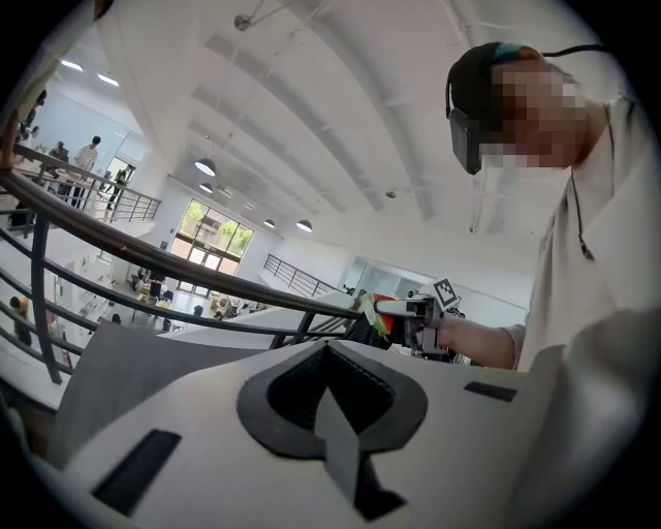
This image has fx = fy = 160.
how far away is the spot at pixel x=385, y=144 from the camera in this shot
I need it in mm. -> 1899
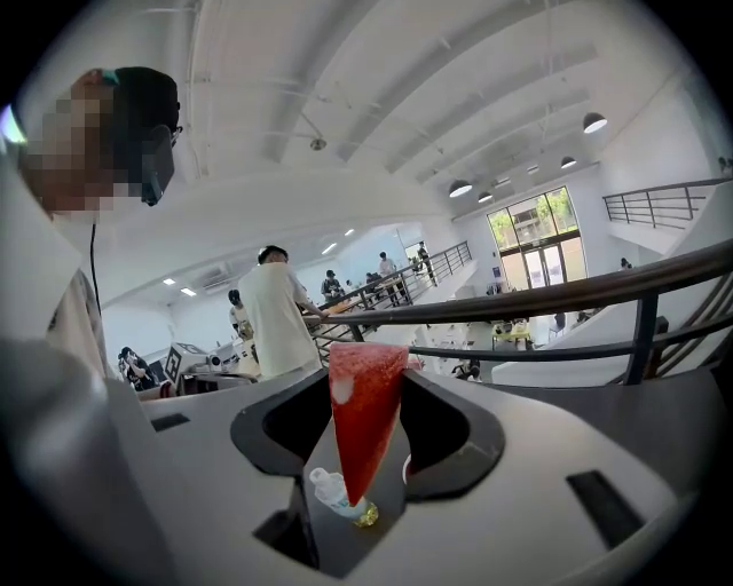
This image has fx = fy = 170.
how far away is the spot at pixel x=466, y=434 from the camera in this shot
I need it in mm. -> 46
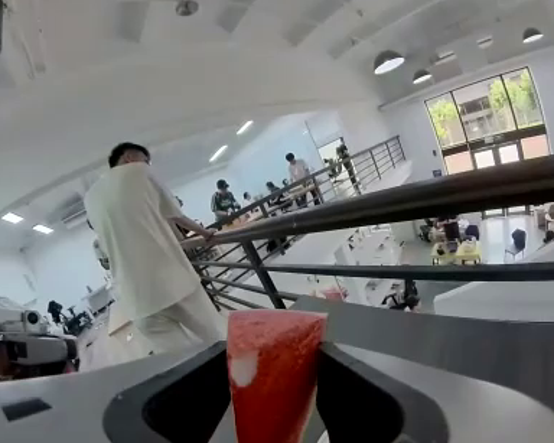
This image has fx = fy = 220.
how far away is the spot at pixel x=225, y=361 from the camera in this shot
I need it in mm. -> 83
